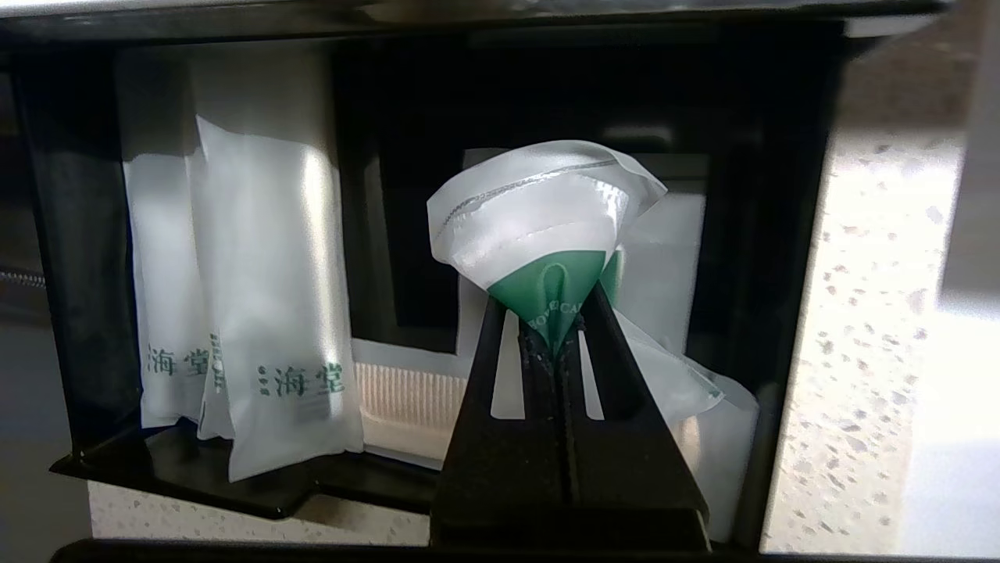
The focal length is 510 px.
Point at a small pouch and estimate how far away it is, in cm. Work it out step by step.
Location: (539, 227)
Endpoints: (486, 291), (603, 146)
Apparent size = sqrt((603 - 486)^2 + (291 - 146)^2) = 186 px
Actual size ≈ 4.3 cm
Depth = focal length * actual size / apparent size = 510 * 4.3 / 186 = 11.8 cm
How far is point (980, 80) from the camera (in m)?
0.128
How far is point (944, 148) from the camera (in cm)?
13.2
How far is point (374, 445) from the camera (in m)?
0.163
